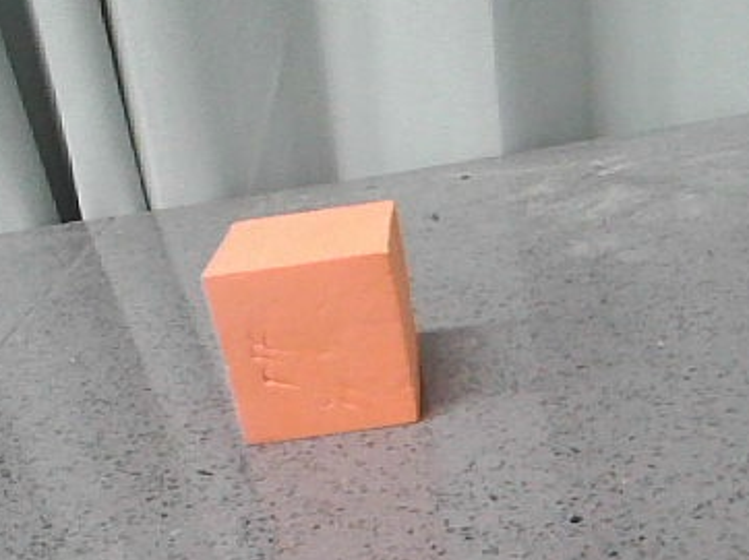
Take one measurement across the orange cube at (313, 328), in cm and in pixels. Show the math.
True span: about 7.8 cm
Edges: (296, 214), (329, 435)
Apparent span = sqrt((329 - 296)^2 + (435 - 214)^2) = 223 px
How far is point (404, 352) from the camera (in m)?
0.329
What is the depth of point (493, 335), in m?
0.394
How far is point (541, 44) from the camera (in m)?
0.618
